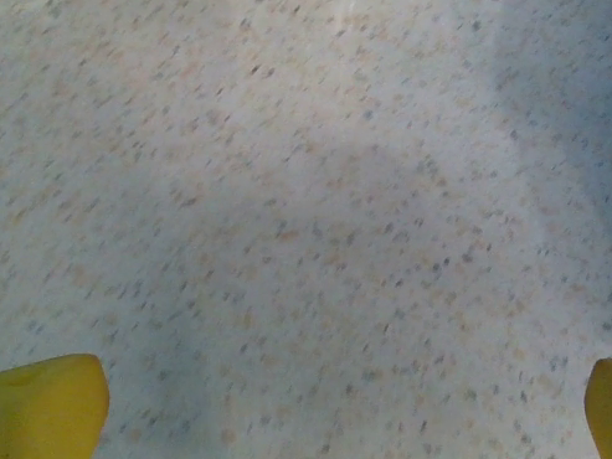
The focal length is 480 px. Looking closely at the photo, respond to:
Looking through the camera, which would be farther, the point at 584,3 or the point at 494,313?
the point at 584,3

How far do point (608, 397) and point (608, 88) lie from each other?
0.16 metres

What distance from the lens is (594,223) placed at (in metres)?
0.18

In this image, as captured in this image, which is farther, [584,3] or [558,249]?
[584,3]

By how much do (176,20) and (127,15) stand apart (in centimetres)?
2.2

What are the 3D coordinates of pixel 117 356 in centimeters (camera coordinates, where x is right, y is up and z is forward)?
(-6.2, -4.2, 16.4)

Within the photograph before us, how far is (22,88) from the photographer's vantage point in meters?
0.20

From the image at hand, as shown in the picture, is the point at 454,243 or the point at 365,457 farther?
the point at 454,243

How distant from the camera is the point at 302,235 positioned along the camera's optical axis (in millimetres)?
177

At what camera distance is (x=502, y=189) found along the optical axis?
18.2 cm

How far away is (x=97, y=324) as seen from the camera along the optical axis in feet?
0.55

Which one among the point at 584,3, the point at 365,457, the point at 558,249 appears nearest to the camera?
the point at 365,457

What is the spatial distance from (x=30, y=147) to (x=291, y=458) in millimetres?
150

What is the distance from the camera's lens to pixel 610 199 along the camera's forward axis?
0.18 m

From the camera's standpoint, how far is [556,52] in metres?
0.20

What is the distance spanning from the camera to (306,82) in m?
0.20

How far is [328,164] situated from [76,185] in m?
0.10

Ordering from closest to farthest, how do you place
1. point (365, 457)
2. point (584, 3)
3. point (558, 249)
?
point (365, 457)
point (558, 249)
point (584, 3)

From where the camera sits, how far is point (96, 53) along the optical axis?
0.21 m

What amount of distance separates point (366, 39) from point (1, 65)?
0.15 metres

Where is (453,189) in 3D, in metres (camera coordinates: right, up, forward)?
(0.057, 0.016, 0.182)

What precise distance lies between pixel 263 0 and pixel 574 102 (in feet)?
0.47

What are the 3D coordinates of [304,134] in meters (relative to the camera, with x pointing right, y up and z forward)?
(0.000, 0.038, 0.192)
